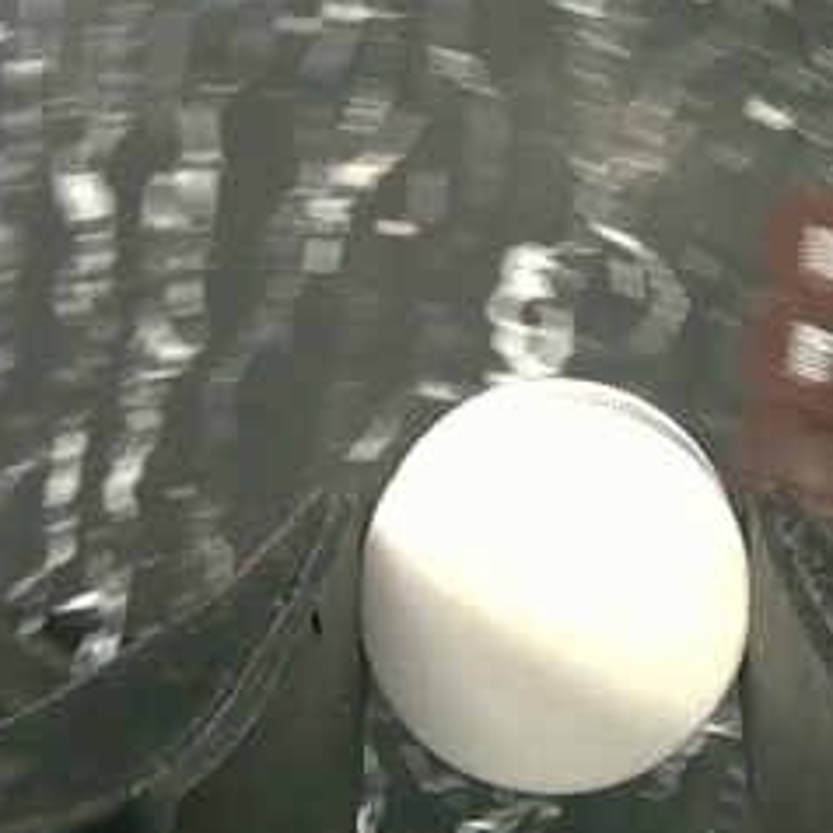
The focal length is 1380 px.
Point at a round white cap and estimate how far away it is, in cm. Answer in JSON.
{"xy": [554, 551], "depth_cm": 13.3}
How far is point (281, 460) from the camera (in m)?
0.485
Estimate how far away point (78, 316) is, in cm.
54.3
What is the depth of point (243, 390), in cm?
49.6
